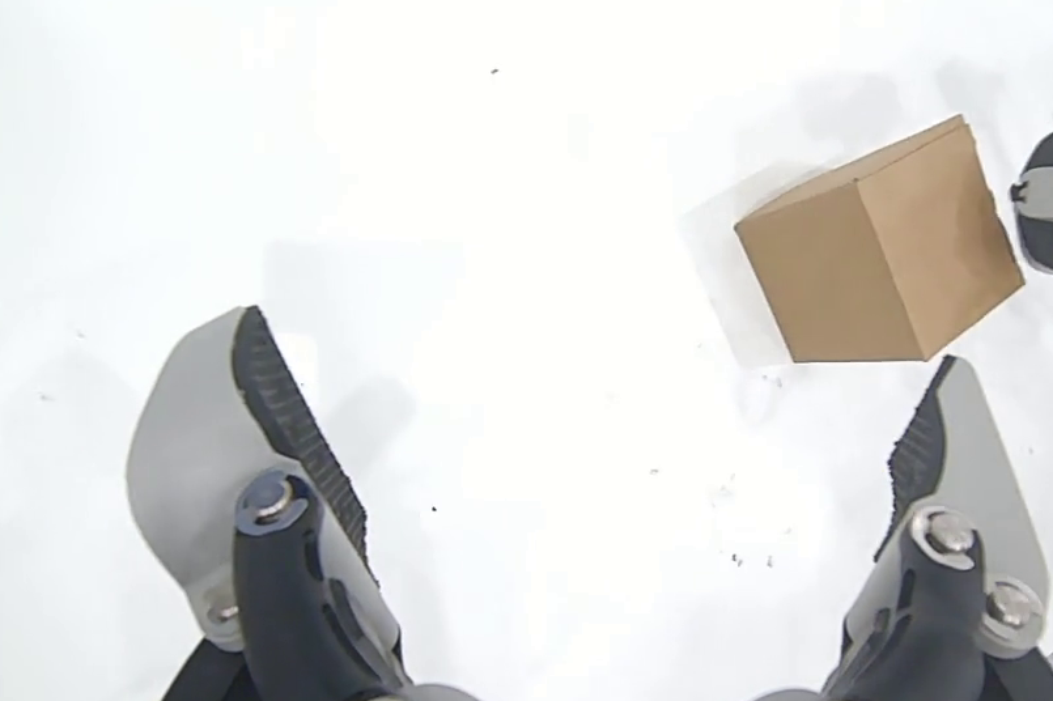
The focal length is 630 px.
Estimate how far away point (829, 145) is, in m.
0.34
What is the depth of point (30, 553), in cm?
18.6
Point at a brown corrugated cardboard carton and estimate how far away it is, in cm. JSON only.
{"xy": [883, 255], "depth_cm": 24.7}
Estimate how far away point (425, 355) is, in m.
0.25
